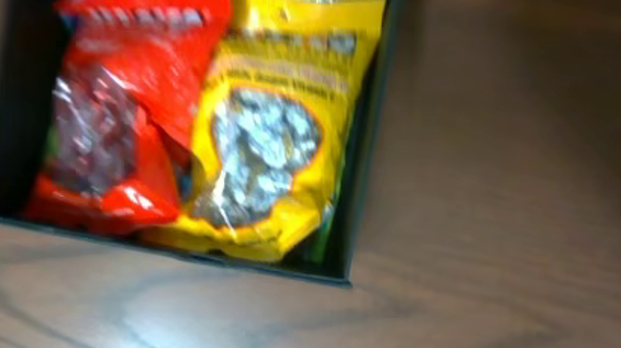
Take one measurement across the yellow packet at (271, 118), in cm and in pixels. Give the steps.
Actual span ≈ 8.1 cm
Endpoints: (201, 93), (344, 145)
Apparent span = √((344 − 201)² + (145 − 93)²) = 152 px
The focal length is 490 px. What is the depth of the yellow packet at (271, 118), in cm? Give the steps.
Depth = focal length × actual span / apparent span = 490 × 8.1 / 152 = 26.1 cm
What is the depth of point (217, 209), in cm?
26.0
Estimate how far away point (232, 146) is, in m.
0.262
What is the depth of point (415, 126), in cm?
30.4
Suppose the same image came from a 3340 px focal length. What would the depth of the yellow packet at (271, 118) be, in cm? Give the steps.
Depth = focal length × actual span / apparent span = 3340 × 8.1 / 152 = 178.0 cm
